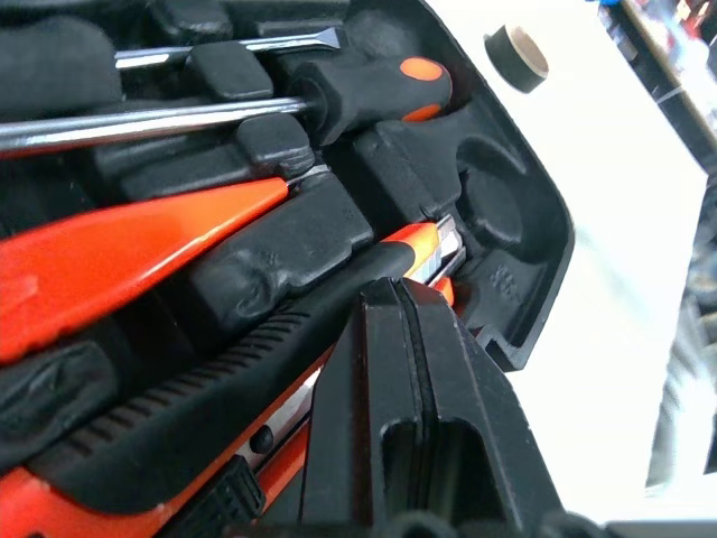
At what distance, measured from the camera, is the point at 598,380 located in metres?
0.21

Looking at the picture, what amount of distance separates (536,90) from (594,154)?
0.243ft

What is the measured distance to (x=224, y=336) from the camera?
8.6cm

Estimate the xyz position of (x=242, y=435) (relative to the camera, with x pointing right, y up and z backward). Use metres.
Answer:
(-0.019, -0.028, -0.075)

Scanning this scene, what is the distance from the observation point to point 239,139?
0.10m

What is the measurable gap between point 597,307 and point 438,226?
157 millimetres

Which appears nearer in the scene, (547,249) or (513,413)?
(513,413)

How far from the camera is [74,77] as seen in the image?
0.272 ft

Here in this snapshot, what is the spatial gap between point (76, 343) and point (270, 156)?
0.06 m

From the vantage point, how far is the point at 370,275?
104mm

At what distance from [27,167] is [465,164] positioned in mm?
139

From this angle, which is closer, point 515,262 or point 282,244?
point 282,244

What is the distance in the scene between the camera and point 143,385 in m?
0.08

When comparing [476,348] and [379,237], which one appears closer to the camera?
[476,348]

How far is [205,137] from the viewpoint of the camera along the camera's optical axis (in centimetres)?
10.3

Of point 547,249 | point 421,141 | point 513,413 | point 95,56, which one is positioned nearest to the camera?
point 513,413

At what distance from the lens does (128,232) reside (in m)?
0.08

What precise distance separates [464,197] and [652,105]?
0.59m

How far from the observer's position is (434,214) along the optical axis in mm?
138

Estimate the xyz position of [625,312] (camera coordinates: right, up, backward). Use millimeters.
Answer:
(162, -24, -264)

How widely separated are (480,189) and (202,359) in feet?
0.40

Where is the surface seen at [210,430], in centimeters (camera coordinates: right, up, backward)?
(-2.4, -2.6, -7.1)

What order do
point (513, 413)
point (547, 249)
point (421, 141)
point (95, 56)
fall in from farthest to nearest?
1. point (547, 249)
2. point (421, 141)
3. point (95, 56)
4. point (513, 413)
